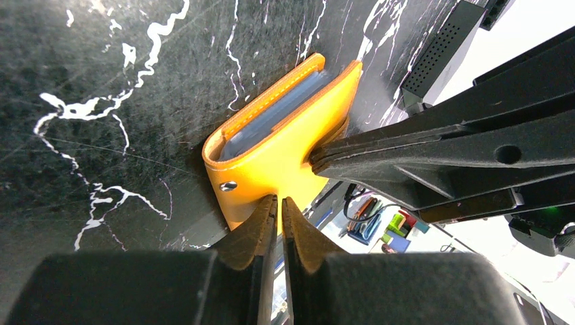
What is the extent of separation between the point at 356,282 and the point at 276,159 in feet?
0.300

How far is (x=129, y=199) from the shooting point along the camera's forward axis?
0.298 ft

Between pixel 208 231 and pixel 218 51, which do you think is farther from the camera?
pixel 208 231

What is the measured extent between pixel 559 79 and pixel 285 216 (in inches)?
4.86

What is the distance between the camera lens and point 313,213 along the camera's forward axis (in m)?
0.370

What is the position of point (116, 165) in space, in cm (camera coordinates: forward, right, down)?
(7.9, -4.5, 0.0)

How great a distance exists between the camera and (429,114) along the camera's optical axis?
134 millimetres

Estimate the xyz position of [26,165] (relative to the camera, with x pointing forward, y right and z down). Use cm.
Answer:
(6.0, -5.3, 0.0)

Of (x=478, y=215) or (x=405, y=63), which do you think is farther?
(x=405, y=63)

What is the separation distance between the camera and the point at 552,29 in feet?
1.651

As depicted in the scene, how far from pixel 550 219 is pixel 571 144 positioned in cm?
14.5

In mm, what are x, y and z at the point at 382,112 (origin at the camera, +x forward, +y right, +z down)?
(313, 107, -56)

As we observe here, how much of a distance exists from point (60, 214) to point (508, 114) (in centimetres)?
16.5

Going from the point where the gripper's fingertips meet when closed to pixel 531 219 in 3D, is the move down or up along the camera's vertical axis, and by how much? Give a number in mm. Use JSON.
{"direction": "down", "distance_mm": 24}

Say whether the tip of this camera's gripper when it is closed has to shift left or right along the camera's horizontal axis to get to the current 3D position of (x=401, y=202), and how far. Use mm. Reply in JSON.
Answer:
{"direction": "right", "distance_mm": 71}

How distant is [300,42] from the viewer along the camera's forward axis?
11.2cm

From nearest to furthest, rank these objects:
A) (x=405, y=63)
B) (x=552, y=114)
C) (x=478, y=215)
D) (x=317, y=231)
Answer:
1. (x=317, y=231)
2. (x=552, y=114)
3. (x=478, y=215)
4. (x=405, y=63)

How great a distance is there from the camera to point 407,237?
3429 millimetres

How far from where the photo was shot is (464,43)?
0.301 meters

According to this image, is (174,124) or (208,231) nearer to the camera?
(174,124)

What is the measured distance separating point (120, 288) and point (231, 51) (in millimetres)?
73

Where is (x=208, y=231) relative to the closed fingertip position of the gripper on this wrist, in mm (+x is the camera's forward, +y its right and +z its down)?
(0, -35, 16)

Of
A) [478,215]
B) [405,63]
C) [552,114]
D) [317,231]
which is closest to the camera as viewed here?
[317,231]

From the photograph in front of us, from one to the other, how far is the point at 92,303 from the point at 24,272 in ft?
0.222

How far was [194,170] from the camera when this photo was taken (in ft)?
0.357

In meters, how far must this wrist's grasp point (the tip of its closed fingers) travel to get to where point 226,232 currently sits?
0.042

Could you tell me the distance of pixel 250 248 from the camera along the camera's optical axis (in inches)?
3.15
